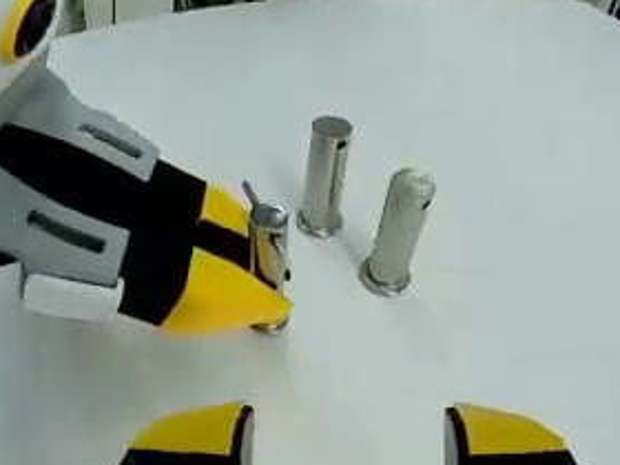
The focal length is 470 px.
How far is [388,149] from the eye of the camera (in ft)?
1.048

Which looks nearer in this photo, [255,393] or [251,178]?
[255,393]

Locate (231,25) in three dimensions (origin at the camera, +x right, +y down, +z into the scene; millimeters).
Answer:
(-84, -217, 455)

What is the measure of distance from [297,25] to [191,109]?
203mm

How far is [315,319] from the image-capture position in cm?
21.8

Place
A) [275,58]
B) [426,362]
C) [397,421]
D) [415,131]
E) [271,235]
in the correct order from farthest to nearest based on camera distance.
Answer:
[275,58] → [415,131] → [426,362] → [397,421] → [271,235]

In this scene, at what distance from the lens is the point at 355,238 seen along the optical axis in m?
0.258

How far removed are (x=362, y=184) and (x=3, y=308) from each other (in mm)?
220

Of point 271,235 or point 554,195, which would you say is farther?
point 554,195

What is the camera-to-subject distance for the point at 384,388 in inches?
7.68

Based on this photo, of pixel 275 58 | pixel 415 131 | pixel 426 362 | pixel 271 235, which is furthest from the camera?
pixel 275 58

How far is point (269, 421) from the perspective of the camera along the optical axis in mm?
180

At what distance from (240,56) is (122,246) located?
12.25 inches

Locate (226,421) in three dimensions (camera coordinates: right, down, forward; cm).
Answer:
(-1.9, 4.3, 10.0)

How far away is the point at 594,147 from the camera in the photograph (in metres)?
0.361

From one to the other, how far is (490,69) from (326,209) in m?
0.311

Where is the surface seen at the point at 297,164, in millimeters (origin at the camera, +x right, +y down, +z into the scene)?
(-8, -43, 298)

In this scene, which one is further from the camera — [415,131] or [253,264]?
[415,131]

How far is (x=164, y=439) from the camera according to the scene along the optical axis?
0.301ft

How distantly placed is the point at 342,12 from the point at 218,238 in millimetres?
436

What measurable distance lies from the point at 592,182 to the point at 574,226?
69 millimetres

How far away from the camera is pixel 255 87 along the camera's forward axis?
365mm

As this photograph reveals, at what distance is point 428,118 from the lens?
0.357 metres
